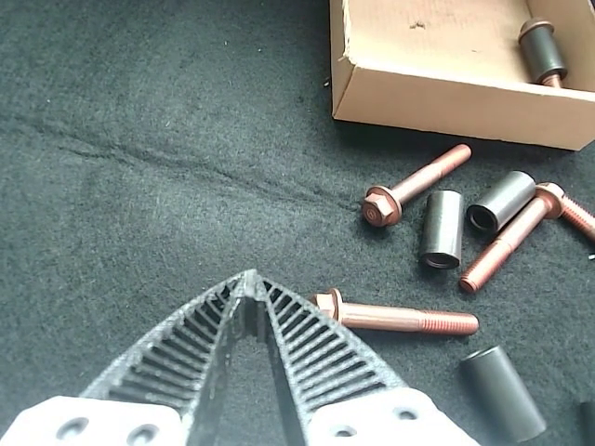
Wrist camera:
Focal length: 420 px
* **the point at (x=478, y=376) depth value (centimetres):** 16.6
* **camera-nearest of the point at (x=396, y=68) and the point at (x=528, y=426):** point at (x=528, y=426)
* **3D distance between the point at (x=528, y=426) and the point at (x=138, y=17) (centimetres):** 25.4
* **the point at (x=133, y=316) or the point at (x=138, y=17) in front:** point at (x=133, y=316)
* **the point at (x=478, y=376)–the point at (x=99, y=388) distance (centimetres):** 14.2
* **the point at (x=99, y=388) z distance from camera (centimetres):** 8.3
* **the point at (x=423, y=190) depth value (centimetres):** 19.9
